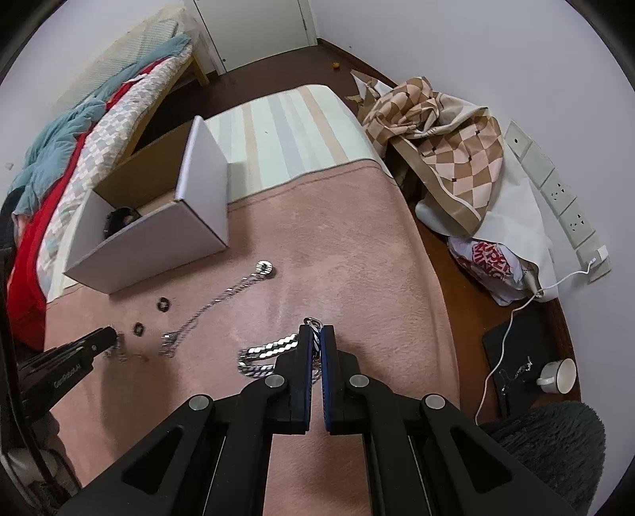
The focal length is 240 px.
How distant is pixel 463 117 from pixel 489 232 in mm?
294

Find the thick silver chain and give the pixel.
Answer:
(264, 351)

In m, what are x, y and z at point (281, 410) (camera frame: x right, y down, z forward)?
(-0.010, 0.042, 0.064)

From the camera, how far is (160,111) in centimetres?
147.8

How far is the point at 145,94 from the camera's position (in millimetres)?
644

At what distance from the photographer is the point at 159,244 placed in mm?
166

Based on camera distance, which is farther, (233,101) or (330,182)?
(233,101)

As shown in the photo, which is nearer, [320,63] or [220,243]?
[220,243]

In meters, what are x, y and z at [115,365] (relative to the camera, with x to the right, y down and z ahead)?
(-0.206, 0.099, 0.174)

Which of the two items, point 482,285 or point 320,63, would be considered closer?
point 482,285

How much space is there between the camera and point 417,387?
13.4cm

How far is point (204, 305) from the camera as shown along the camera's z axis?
0.182 meters

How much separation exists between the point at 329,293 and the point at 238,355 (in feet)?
0.260

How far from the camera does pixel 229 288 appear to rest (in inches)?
7.26

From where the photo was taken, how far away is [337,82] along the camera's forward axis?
109.6cm

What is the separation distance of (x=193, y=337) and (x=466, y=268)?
23.09 inches

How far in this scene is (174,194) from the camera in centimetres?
24.4

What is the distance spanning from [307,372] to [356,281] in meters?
0.100
